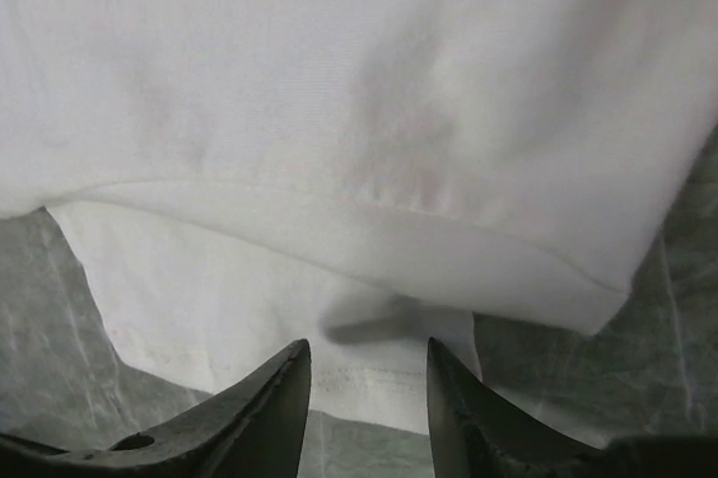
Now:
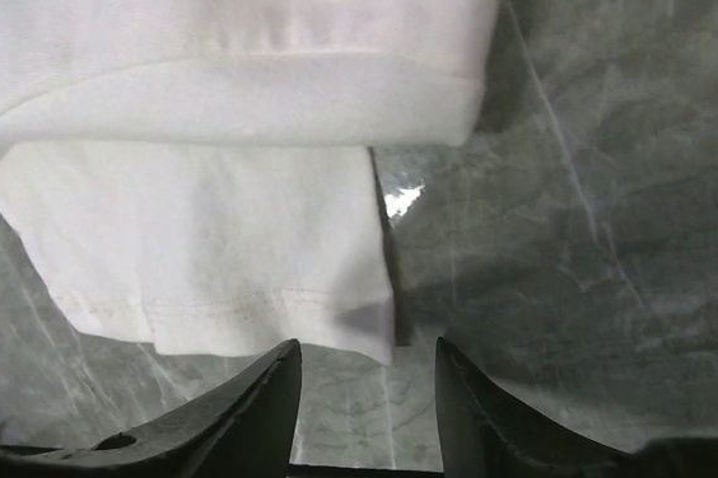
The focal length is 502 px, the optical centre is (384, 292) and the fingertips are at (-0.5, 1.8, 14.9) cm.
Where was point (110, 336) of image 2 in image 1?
[158, 375]
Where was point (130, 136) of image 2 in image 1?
[250, 239]
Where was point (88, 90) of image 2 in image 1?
[215, 192]
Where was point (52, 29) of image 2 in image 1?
[189, 127]
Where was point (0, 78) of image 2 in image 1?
[122, 155]
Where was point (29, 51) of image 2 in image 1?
[159, 140]
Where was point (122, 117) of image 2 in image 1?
[249, 224]
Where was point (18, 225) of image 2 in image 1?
[85, 259]
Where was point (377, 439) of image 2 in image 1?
out of view
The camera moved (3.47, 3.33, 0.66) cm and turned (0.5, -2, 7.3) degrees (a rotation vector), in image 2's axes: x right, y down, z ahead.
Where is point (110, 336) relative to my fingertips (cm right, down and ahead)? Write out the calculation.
Match in image 1: (158, 375)
Lens distortion: small
With the camera's turn undone = (158, 375) rotated by (-0.5, 2, -7.3) degrees = (191, 405)
Disparity in x = 191 - 110 = 81 px
Pixels from centre = 191 - 384 = -193 px
Depth = (focal length × move right - pixels from centre × move ahead) / disparity = (502 × 3.47 - (-193) × 0.66) / 81 = (1741.94 - (-127.38)) / 81 = 1869.32 / 81 = 23.1 cm
Right of the camera ≈ -12.8 cm
Down from the camera ≈ 2.1 cm
From the fingertips = (right, down, depth) - fingertips = (-12.8, 2.1, 23.1) - (-0.5, 1.8, 14.9) = (-12.3, 0.3, 8.2) cm
Is that point where the fingertips would close? no
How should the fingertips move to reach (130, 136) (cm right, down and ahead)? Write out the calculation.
Match in image 1: (250, 239)
Lens distortion: small
With the camera's turn undone = (250, 239) rotated by (-0.5, 2, -7.3) degrees = (263, 260)
Disparity in x = 263 - 130 = 133 px
Pixels from centre = 263 - 384 = -121 px
Depth = (focal length × move right - pixels from centre × move ahead) / disparity = (502 × 3.47 - (-121) × 0.66) / 133 = (1741.94 - (-79.86)) / 133 = 1821.8 / 133 = 13.7 cm
Right of the camera = (x - centre x) × depth / focal length = (130 - 384) × 13.7 / 502 = -6.9 cm
Down from the camera = (y - centre y) × depth / focal length = (136 - 292) × 13.7 / 502 = -4.3 cm
From the fingertips = (right, down, depth) - fingertips = (-6.9, -4.3, 13.7) - (-0.5, 1.8, 14.9) = (-6.4, -6.1, -1.2) cm
Is that point where the fingertips would close? no
